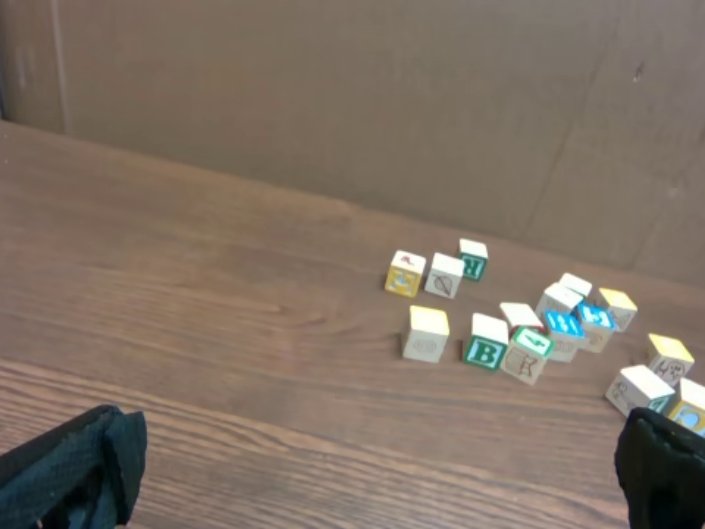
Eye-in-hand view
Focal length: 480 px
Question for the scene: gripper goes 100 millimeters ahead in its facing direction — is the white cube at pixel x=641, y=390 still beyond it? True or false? True
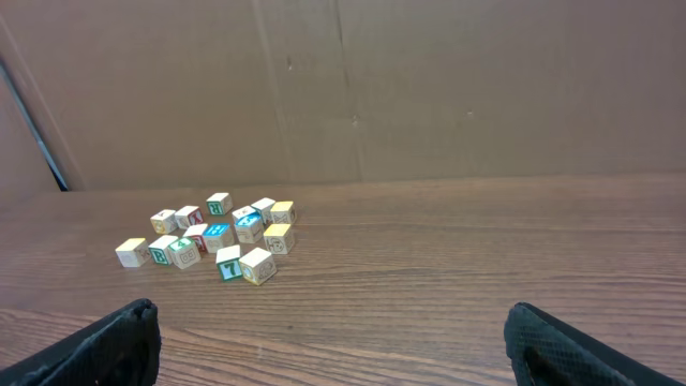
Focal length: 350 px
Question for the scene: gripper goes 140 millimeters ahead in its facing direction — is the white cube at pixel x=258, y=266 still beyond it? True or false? True
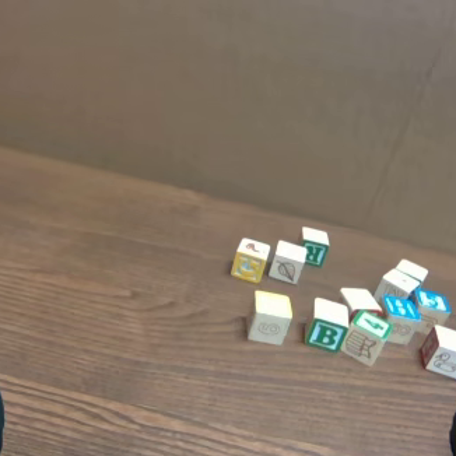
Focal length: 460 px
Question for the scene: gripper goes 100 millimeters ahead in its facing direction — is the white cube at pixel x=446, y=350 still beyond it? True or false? True
